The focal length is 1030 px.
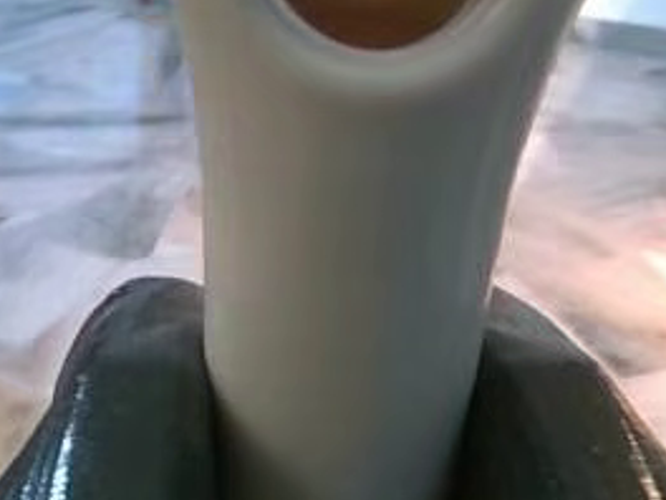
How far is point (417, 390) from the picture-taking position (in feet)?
0.24

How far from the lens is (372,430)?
0.07 metres

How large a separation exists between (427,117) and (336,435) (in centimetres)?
2.4

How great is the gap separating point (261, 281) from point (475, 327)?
1.7 cm

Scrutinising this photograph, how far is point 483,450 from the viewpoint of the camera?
7.6 cm

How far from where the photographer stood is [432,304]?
69mm

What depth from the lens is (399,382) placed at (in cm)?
7.1

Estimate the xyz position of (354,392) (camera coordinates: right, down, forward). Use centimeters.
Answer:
(0.1, 1.0, 7.0)

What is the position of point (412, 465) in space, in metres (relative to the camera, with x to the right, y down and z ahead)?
(0.006, 0.016, 0.076)

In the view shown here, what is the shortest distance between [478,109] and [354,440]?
0.03m

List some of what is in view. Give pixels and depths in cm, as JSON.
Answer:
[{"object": "broom handle", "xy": [351, 286], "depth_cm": 6.6}]

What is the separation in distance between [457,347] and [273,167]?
0.77 inches

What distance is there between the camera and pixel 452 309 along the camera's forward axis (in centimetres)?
7.0

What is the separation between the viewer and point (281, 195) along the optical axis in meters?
0.06

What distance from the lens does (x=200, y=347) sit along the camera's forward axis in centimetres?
7.7
